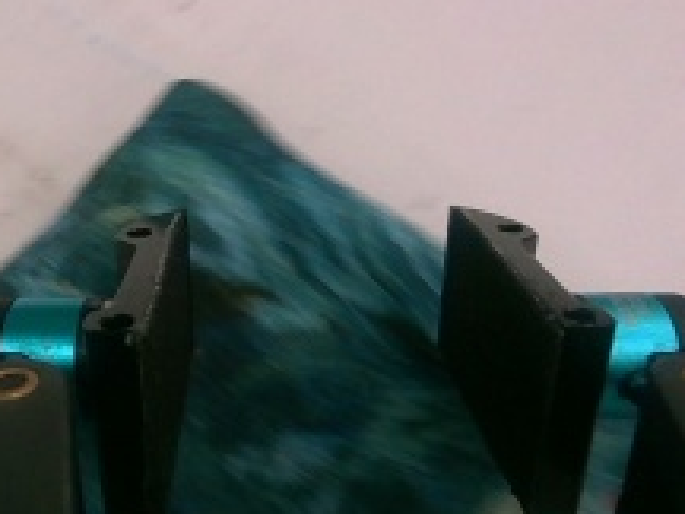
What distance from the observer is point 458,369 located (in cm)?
10.4

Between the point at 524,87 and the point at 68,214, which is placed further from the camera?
the point at 524,87

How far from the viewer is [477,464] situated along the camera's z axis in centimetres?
10.2

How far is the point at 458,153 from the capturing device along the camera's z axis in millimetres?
152

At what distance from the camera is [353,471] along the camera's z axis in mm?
99

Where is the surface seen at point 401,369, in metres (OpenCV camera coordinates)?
(0.009, 0.018, 0.109)

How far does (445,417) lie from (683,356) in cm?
3.6

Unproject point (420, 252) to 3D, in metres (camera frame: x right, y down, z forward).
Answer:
(0.013, -0.001, 0.124)

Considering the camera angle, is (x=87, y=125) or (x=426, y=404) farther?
(x=87, y=125)

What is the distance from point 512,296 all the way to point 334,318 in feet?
0.110

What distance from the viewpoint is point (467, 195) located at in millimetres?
148

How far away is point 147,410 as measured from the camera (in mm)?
71

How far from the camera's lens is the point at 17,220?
0.131 metres

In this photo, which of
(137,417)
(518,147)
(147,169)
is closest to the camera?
(137,417)

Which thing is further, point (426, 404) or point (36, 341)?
point (426, 404)

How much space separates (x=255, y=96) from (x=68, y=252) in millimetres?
56

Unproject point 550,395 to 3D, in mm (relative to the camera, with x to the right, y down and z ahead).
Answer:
(22, 15, 79)

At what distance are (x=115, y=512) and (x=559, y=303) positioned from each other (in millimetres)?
55

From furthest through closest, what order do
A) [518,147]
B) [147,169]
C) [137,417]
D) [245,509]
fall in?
[518,147]
[147,169]
[245,509]
[137,417]

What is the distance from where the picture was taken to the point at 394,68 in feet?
0.530

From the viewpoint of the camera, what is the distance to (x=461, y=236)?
0.339ft

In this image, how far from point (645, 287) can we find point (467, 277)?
60 mm

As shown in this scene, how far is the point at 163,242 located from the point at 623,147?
0.362 feet
